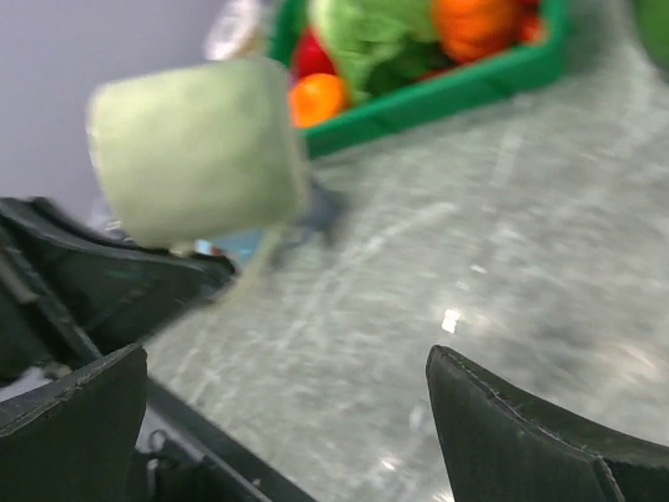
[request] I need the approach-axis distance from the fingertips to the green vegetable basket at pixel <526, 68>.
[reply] 31.8 cm
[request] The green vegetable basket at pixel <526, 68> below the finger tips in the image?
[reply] no
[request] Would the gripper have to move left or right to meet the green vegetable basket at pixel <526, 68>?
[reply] right
